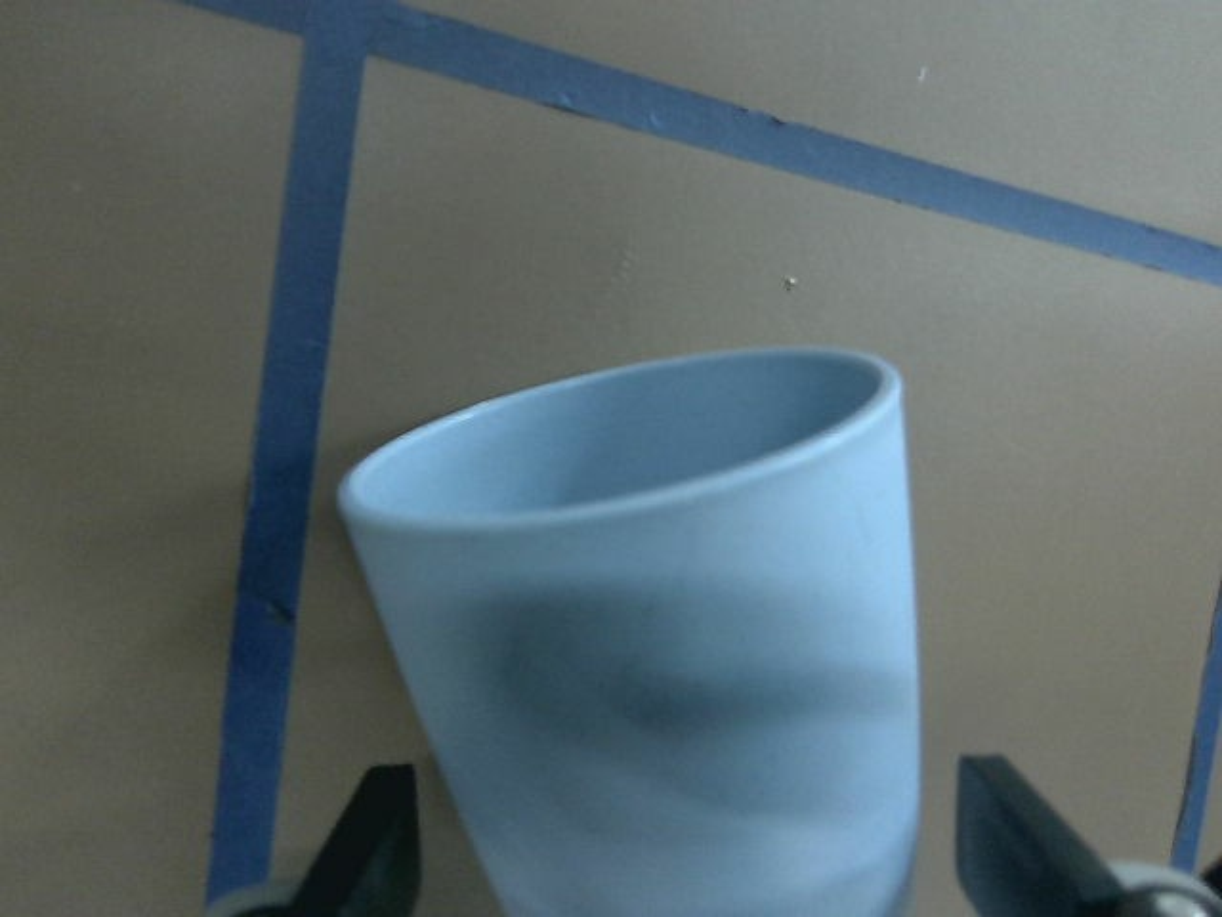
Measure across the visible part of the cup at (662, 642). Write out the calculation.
True span ≈ 9.5 cm
Edges: (397, 658), (917, 627)
Span in the image = √((917 - 397)² + (658 - 627)²) = 521 px
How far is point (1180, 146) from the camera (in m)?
0.196
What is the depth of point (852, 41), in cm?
16.9
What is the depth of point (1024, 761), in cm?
20.1
